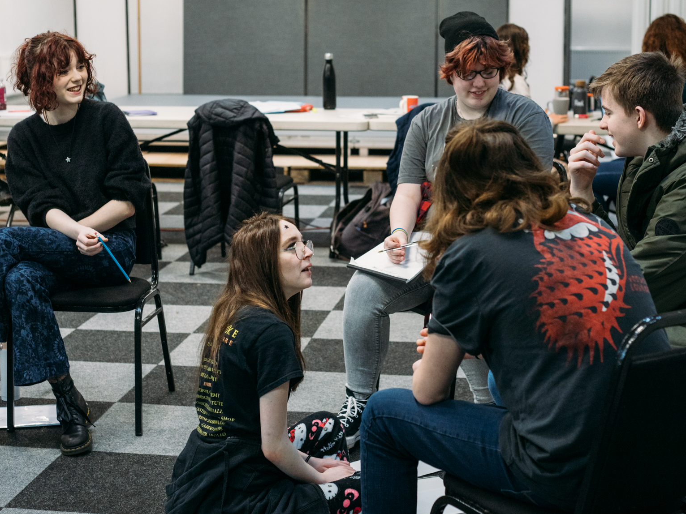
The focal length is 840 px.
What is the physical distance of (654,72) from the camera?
5.90 feet

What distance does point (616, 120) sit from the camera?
185 cm

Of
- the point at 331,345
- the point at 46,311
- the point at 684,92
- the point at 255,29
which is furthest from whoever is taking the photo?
the point at 255,29

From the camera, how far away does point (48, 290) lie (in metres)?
2.21

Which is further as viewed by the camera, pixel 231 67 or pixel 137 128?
pixel 231 67

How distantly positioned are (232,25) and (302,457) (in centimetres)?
683

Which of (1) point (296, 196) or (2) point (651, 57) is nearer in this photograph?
(2) point (651, 57)

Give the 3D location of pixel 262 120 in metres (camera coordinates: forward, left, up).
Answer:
(3.69, 0.35, 0.60)

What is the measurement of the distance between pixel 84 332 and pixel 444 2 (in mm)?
5519

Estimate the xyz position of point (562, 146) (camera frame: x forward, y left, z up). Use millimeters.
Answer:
(5039, -1317, 663)

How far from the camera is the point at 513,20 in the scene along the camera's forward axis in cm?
769

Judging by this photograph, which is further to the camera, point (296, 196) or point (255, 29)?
point (255, 29)

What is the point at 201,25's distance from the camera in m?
8.03

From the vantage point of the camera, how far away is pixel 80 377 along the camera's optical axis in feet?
9.00

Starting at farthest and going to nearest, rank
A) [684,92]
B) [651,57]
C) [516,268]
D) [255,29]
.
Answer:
[255,29] → [684,92] → [651,57] → [516,268]

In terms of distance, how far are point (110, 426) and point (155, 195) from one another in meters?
1.13

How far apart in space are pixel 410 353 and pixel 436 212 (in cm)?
166

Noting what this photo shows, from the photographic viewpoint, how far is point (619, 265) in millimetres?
1249

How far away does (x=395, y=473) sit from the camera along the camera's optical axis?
4.74 ft

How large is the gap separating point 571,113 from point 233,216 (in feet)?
7.74

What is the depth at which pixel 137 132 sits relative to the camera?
658cm

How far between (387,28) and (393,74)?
0.42 metres

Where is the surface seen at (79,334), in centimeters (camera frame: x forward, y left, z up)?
(318, 100, -29)
